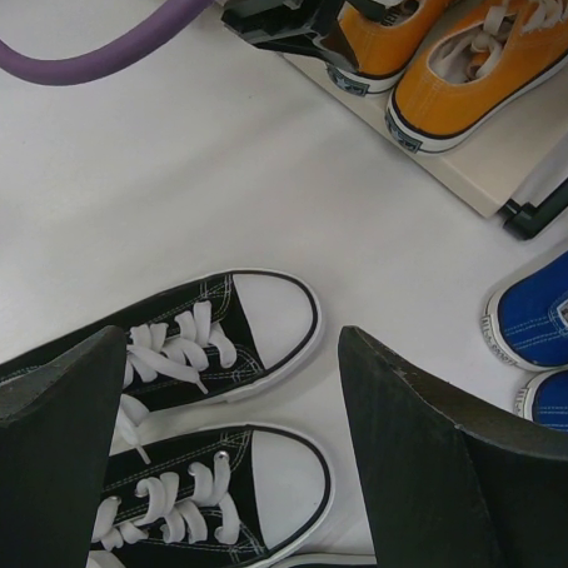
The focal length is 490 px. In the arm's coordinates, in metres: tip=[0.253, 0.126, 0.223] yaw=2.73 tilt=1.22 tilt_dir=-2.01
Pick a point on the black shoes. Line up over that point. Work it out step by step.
Black shoes: at (275, 318)
Where the gripper would land: (215, 398)
Offset right in the image ≈ 0.038 m
Offset up in the image ≈ 0.050 m
Image right, in the arm's axes = (cos(yaw), sin(yaw)) = (cos(2.73), sin(2.73)) = (-0.916, 0.400)
Image up, in the arm's axes = (-sin(yaw), cos(yaw)) = (-0.400, -0.916)
Move = offset right * image right + offset up * image up = 0.038 * (-0.916, 0.400) + 0.050 * (-0.400, -0.916) = (-0.055, -0.031) m
Goal = tip + move = (0.253, 0.126) + (-0.055, -0.031) = (0.198, 0.095) m
Distance to move = sqrt((-0.055)^2 + (-0.031)^2) = 0.063 m
Lined up to begin with (within 0.02 m)? 0.063 >= 0.02, so no
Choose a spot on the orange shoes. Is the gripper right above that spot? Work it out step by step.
Orange shoes: at (494, 39)
Where the gripper would land: (215, 398)
Offset right in the image ≈ 0.201 m
Offset up in the image ≈ 0.256 m
Image right, in the arm's axes = (cos(yaw), sin(yaw)) = (cos(2.73), sin(2.73)) = (-0.916, 0.400)
Image up, in the arm's axes = (-sin(yaw), cos(yaw)) = (-0.400, -0.916)
Move = offset right * image right + offset up * image up = 0.201 * (-0.916, 0.400) + 0.256 * (-0.400, -0.916) = (-0.287, -0.154) m
Goal = tip + move = (0.253, 0.126) + (-0.287, -0.154) = (-0.034, -0.028) m
Distance to move = sqrt((-0.287)^2 + (-0.154)^2) = 0.326 m
Lined up (within 0.02 m)? 0.326 >= 0.02, so no
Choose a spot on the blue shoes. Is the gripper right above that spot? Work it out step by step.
Blue shoes: at (556, 312)
Where the gripper would land: (215, 398)
Offset right in the image ≈ 0.211 m
Offset up in the image ≈ 0.049 m
Image right, in the arm's axes = (cos(yaw), sin(yaw)) = (cos(2.73), sin(2.73)) = (-0.916, 0.400)
Image up, in the arm's axes = (-sin(yaw), cos(yaw)) = (-0.400, -0.916)
Move = offset right * image right + offset up * image up = 0.211 * (-0.916, 0.400) + 0.049 * (-0.400, -0.916) = (-0.213, 0.040) m
Goal = tip + move = (0.253, 0.126) + (-0.213, 0.040) = (0.040, 0.166) m
Distance to move = sqrt((-0.213)^2 + 0.040^2) = 0.217 m
Lined up (within 0.02 m)? 0.217 >= 0.02, so no
